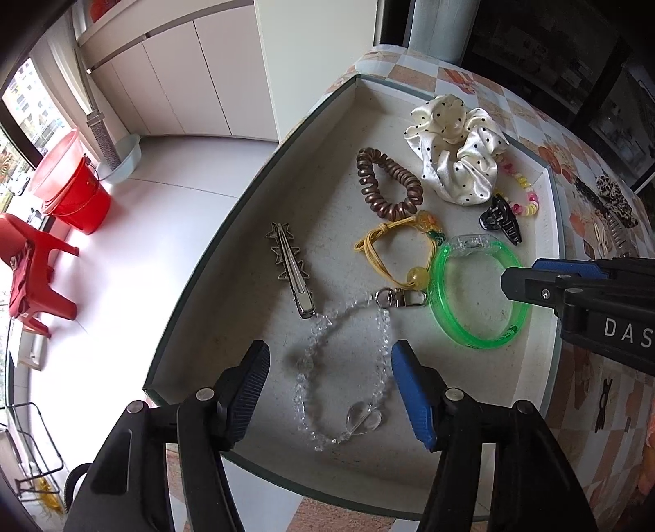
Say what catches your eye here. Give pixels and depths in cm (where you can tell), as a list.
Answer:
- green bangle [440,303]
- shallow grey tray [229,228]: 12.6 cm
- star hair clip [290,269]: 14.0 cm
- red stool [32,278]
- clear bead chain [307,364]
- red bucket [77,196]

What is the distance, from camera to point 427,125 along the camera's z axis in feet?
0.488

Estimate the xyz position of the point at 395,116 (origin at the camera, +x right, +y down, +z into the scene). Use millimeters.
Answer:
(63, -159, 203)

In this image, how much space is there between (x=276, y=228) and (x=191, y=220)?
2.841ft

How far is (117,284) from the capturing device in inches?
29.75

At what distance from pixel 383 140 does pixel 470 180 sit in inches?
3.14

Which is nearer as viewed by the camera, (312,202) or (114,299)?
(312,202)

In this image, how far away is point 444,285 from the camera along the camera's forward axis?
0.147 meters

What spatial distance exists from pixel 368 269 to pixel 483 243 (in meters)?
0.082

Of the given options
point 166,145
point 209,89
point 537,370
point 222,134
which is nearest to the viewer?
point 537,370

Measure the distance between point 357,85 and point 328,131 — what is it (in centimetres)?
6.7

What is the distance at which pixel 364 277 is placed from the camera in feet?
0.483

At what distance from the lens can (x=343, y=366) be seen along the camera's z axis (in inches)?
5.17

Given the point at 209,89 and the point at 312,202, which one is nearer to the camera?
the point at 312,202

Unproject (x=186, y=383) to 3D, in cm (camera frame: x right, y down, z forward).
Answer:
(-8.3, 6.0, 11.9)

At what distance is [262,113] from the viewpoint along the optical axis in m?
0.732

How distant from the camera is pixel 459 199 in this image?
0.530ft

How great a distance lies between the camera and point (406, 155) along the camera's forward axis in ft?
0.598
